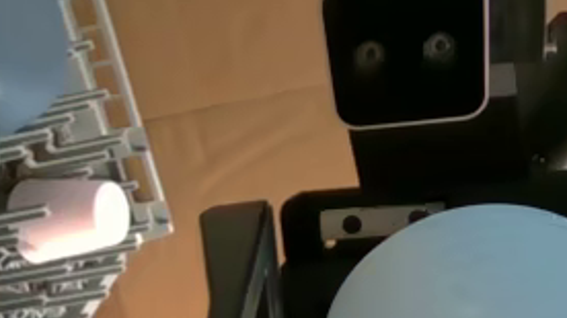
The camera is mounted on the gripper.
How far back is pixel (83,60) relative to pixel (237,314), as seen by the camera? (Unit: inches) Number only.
24.7
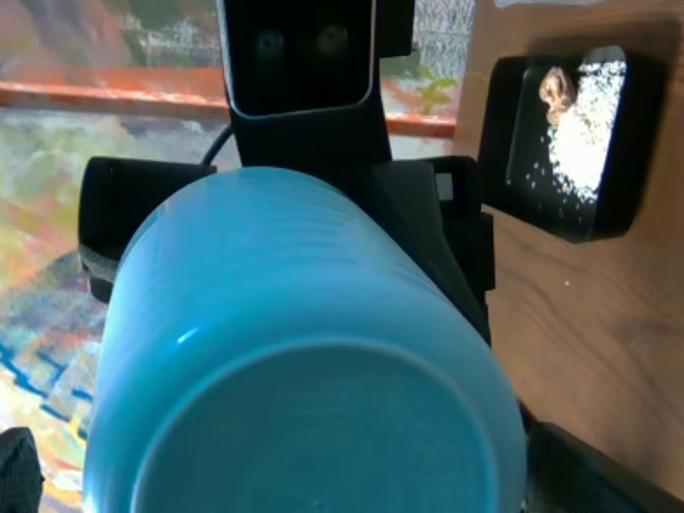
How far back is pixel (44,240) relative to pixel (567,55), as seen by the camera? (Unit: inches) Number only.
11.1
